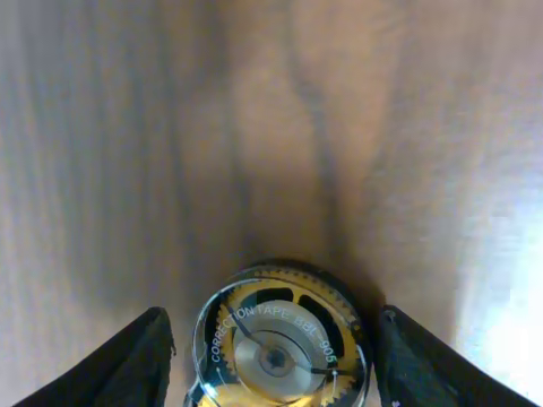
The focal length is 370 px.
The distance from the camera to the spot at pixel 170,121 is 10.5 centimetres.
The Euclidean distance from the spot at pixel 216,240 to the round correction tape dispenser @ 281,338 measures 3.4 centimetres.
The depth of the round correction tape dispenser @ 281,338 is 8.8 centimetres.
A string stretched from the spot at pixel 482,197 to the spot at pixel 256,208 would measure 5.5 centimetres.
